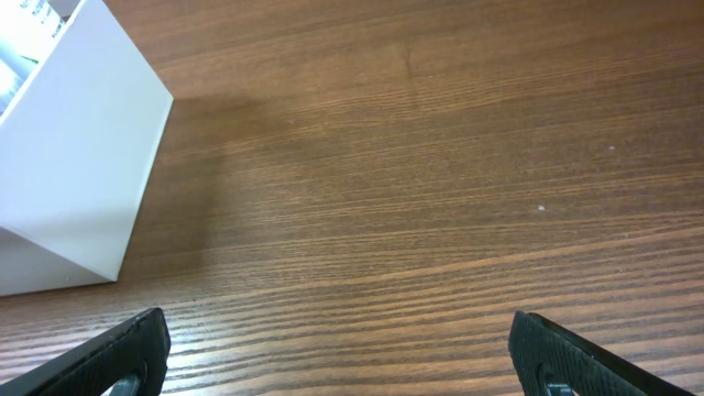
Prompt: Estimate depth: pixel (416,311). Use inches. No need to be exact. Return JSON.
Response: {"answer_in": 8}

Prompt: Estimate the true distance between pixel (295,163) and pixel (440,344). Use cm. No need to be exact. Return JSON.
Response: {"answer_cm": 16}

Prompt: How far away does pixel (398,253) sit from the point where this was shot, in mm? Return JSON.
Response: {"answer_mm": 214}

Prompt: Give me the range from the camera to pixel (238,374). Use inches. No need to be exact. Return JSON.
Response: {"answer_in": 8}

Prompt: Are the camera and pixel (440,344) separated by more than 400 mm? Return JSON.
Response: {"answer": false}

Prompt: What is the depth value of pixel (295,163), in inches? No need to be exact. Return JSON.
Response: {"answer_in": 11}

